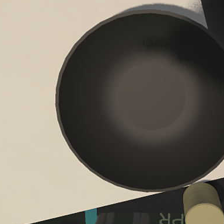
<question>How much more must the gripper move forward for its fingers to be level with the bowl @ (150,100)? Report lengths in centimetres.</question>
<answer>20.3 cm ahead.</answer>
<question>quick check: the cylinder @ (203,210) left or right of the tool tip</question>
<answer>I'd say right.</answer>
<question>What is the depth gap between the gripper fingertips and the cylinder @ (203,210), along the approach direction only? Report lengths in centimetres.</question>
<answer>16.0 cm from the fingertips.</answer>
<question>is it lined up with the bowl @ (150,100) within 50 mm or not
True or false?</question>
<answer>true</answer>
